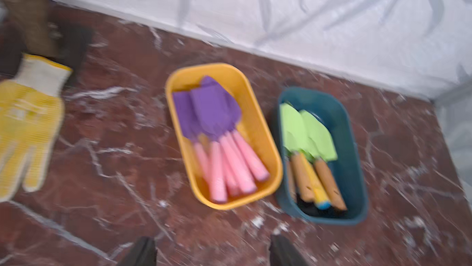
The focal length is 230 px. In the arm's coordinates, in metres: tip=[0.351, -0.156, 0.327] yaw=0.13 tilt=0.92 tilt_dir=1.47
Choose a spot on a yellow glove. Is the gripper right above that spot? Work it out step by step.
Yellow glove: at (4, 140)
Where the gripper would land: (157, 232)
Offset right in the picture ≈ -0.247 m
Offset up in the picture ≈ 0.126 m
Picture right, in the arm's axes = (cos(yaw), sin(yaw)) = (cos(0.13), sin(0.13)) = (0.992, 0.130)
Picture up, in the arm's axes = (-sin(yaw), cos(yaw)) = (-0.130, 0.992)
Move = offset right * picture right + offset up * picture up = -0.247 * (0.992, 0.130) + 0.126 * (-0.130, 0.992) = (-0.261, 0.093) m
Target = tip + move = (0.351, -0.156) + (-0.261, 0.093) = (0.090, -0.063) m
Length of the move = sqrt((-0.261)^2 + 0.093^2) = 0.277 m
Lined up (within 0.02 m)? 0.277 >= 0.02, so no
